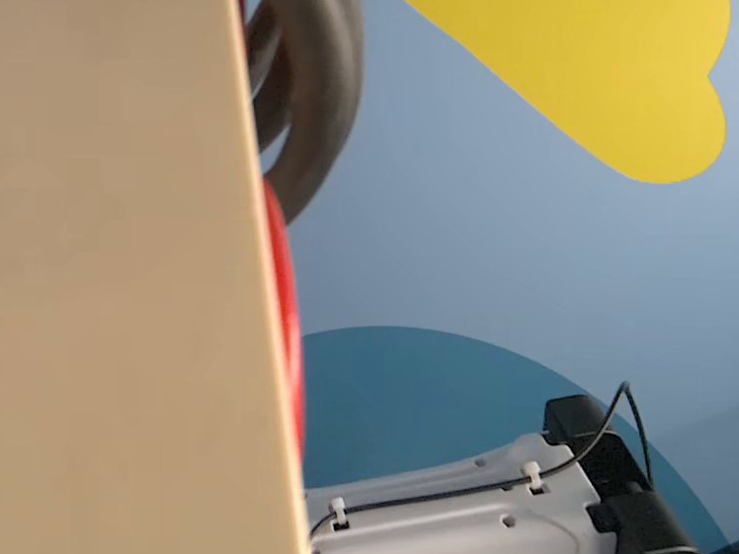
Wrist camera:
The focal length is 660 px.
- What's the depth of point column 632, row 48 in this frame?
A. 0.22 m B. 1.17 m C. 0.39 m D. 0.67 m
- D
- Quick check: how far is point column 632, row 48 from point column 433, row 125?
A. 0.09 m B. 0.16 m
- B
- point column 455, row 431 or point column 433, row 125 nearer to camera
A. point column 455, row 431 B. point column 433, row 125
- B
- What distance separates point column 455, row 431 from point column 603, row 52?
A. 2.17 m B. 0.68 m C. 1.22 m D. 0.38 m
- D
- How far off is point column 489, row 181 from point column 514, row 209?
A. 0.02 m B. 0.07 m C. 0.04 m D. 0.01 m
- C
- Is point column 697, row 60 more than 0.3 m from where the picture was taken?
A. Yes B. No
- A
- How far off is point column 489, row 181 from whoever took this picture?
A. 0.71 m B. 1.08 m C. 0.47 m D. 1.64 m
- A
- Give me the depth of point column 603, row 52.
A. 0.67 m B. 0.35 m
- A
